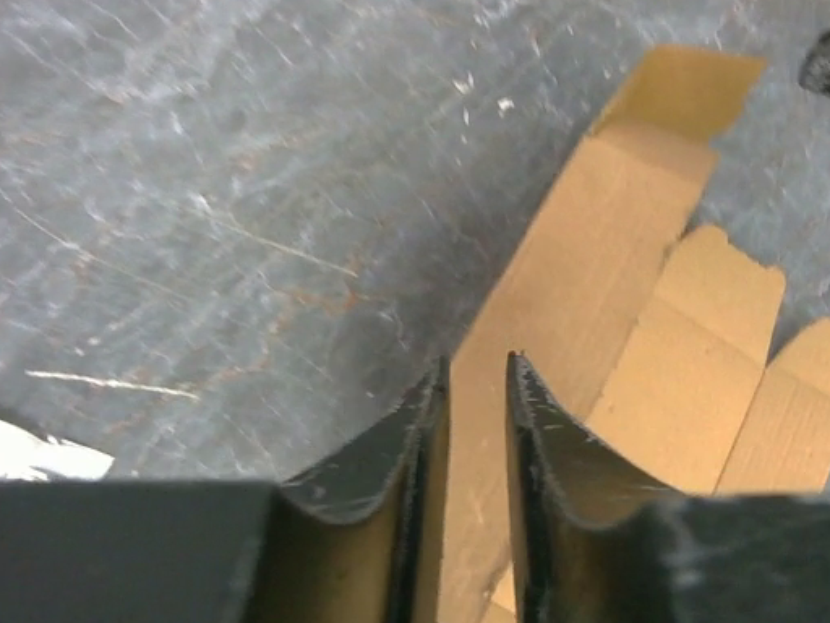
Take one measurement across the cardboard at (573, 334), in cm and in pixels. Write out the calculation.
Real size ≈ 5.0 cm
Endpoints: (491, 292), (618, 357)
Size in pixels = √((618 - 491)² + (357 - 292)²) = 143 px
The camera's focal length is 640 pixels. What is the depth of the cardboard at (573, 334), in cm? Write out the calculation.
Depth = focal length × real size / size in pixels = 640 × 5.0 / 143 = 22.4 cm
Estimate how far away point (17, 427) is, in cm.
26.4
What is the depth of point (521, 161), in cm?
33.8
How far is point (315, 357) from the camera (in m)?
0.295
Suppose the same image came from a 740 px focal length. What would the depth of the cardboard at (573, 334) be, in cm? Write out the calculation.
Depth = focal length × real size / size in pixels = 740 × 5.0 / 143 = 25.9 cm
